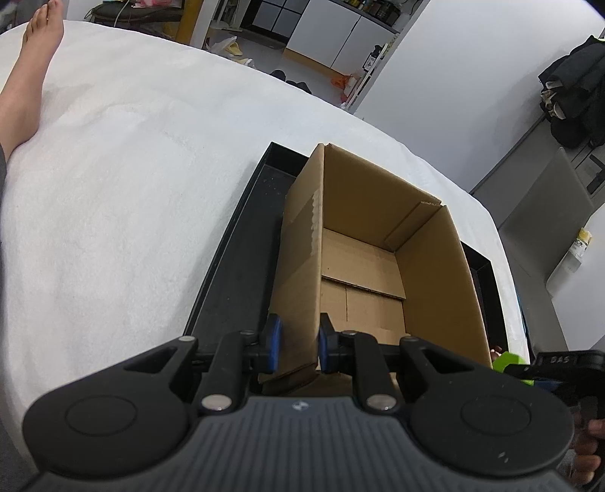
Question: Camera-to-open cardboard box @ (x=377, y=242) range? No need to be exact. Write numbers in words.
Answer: Twelve inches

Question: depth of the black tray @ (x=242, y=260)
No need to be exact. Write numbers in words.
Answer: Ten inches

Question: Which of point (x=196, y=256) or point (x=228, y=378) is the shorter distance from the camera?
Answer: Point (x=228, y=378)

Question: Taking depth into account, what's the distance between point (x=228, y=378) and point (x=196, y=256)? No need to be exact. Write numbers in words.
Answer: Seven inches

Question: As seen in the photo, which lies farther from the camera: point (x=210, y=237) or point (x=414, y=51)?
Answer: Point (x=414, y=51)

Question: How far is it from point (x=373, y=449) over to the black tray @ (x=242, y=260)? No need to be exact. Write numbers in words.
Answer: Nine inches

